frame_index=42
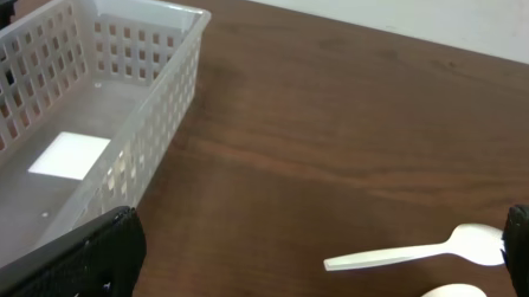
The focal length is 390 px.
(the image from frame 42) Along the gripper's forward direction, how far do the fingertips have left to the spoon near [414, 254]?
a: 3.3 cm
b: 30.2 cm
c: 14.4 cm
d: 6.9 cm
c
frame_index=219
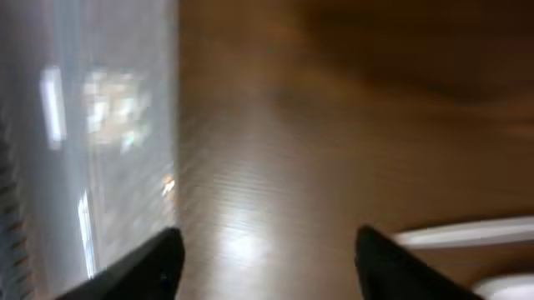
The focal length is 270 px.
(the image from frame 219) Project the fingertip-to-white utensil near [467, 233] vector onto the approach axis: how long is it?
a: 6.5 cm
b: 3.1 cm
a
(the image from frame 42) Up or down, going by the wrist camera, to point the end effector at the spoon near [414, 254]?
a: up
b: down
b
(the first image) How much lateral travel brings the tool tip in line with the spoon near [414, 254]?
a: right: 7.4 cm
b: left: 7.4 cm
a
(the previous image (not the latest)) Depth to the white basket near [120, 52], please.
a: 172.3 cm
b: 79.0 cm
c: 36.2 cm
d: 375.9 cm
c
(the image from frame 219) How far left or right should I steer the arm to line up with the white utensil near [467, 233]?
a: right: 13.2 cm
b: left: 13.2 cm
a
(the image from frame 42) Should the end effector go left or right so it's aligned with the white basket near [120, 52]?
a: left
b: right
a
